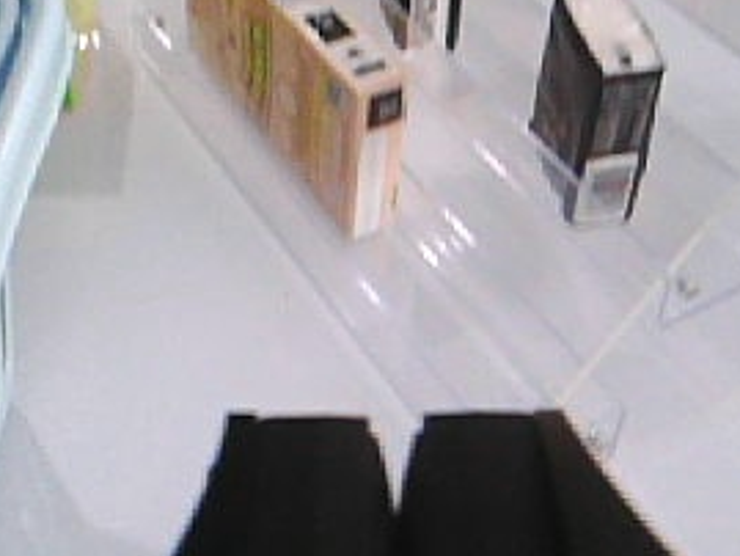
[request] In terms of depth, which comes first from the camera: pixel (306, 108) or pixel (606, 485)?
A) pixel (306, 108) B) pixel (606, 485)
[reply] B
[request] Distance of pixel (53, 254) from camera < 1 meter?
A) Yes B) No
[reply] A
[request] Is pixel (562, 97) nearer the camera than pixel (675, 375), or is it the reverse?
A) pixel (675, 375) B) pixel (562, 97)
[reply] B
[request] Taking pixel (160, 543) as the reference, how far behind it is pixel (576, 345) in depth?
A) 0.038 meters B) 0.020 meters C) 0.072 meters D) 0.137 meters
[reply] C
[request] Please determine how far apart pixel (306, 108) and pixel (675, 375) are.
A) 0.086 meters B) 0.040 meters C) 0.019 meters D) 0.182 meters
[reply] D
